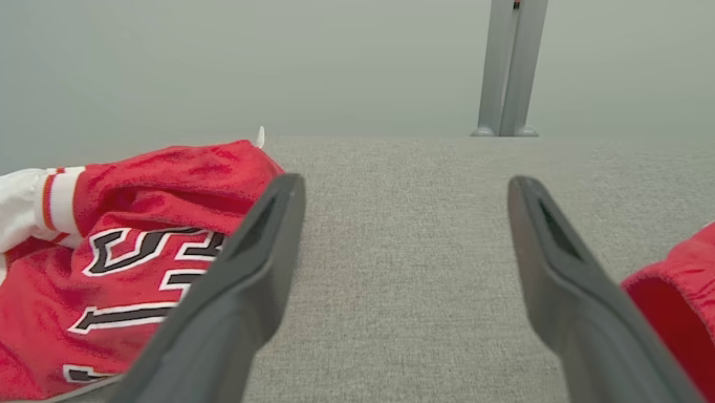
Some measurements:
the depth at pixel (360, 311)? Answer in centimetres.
27.6 centimetres
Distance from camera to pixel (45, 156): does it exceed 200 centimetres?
no
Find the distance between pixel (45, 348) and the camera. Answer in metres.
0.224 metres
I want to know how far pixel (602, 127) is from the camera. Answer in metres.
0.766 metres
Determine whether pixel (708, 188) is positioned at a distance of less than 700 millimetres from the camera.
yes
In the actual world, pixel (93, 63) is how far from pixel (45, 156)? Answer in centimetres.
18.0 centimetres
